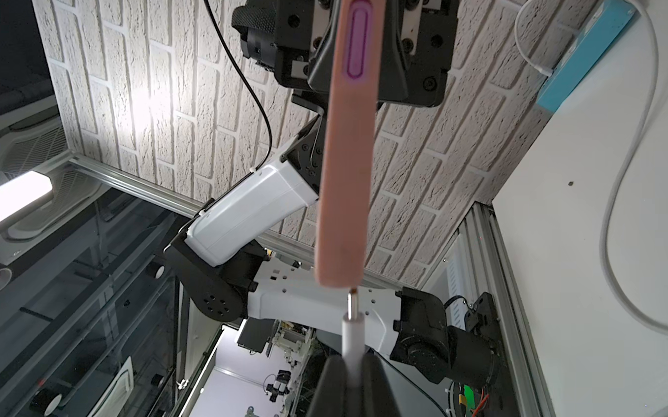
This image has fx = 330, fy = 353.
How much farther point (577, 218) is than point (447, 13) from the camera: 7.6 inches.
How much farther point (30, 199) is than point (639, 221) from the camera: 16.1 inches.
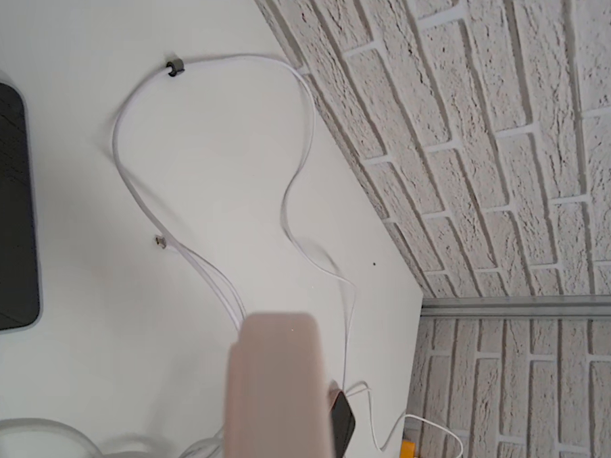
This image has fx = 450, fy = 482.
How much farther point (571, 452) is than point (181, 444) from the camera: 13.0 inches.
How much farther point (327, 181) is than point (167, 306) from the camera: 10.2 inches.
